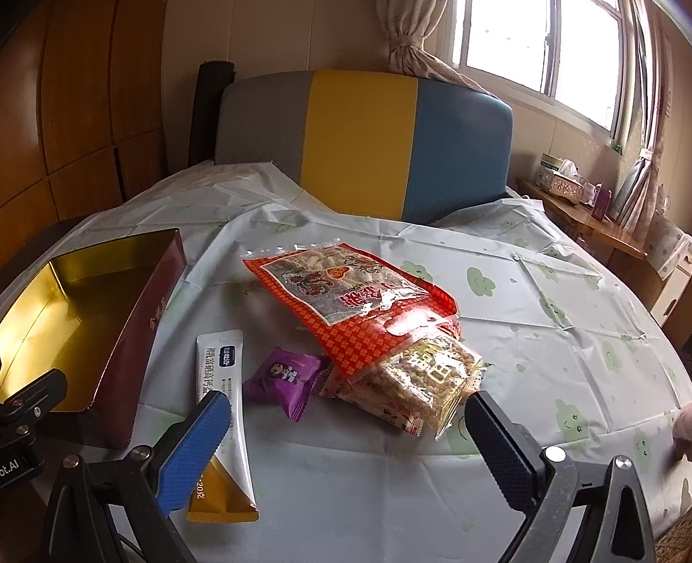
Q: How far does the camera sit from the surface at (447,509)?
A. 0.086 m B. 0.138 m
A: B
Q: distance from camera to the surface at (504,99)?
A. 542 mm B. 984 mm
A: B
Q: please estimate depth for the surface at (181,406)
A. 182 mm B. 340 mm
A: A
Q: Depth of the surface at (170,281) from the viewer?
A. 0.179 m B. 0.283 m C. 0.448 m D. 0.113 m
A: B
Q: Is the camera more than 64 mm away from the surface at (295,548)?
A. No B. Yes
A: B
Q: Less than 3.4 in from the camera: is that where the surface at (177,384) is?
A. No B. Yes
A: A
